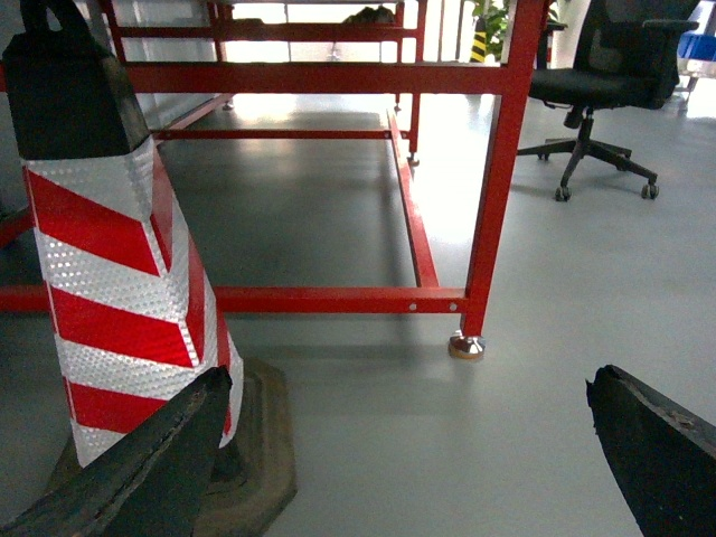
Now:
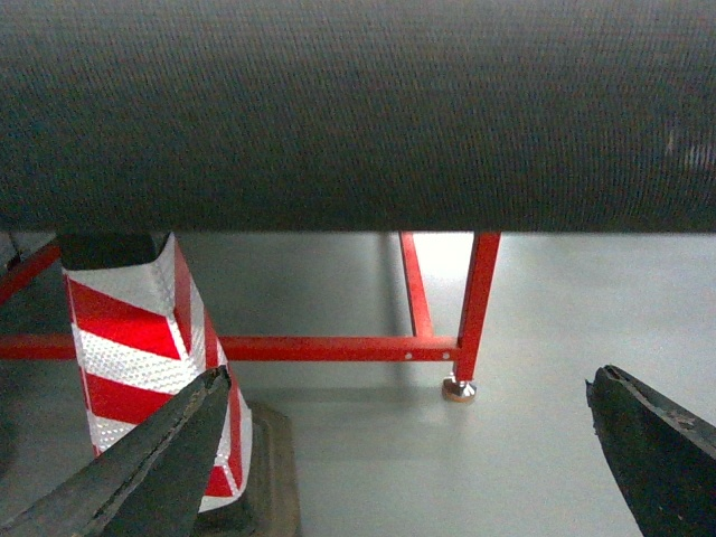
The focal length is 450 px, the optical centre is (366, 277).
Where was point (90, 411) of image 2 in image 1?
[57, 334]
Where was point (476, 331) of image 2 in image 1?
[485, 280]
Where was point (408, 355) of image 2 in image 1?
[413, 305]
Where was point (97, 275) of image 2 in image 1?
[61, 167]
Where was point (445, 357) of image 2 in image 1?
[452, 308]
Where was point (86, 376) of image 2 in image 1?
[52, 291]
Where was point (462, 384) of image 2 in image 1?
[470, 340]
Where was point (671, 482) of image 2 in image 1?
on the gripper
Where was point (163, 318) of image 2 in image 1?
[139, 224]
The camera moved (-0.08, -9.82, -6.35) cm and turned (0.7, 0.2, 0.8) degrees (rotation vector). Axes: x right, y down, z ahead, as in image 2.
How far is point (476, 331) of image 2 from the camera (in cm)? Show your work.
In image 1: (485, 280)
Lens distortion: small
With the camera's turn undone = (485, 280) rotated by (-0.7, -0.2, -0.8) degrees = (483, 284)
Disparity in y = 284 − 331 = -47 px
Pixels from centre = 284 − 277 = 7 px
Depth = (focal length × move down − pixels from centre × move ahead) ÷ disparity = (450 × (-9.82) − 7 × (-6.35)) ÷ (-47) = (-4419 − (-44.45)) ÷ (-47) = -4374.55 ÷ (-47) = 93.1 cm
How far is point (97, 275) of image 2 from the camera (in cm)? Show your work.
In image 1: (61, 167)
Lens distortion: small
With the camera's turn undone = (61, 167) rotated by (-0.7, -0.2, -0.8) degrees = (58, 177)
Disparity in y = 177 − 275 = -98 px
Pixels from centre = 177 − 277 = -100 px
Depth = (focal length × move down − pixels from centre × move ahead) ÷ disparity = (450 × (-9.82) − (-100) × (-6.35)) ÷ (-98) = (-4419 − 635) ÷ (-98) = -5054 ÷ (-98) = 51.6 cm
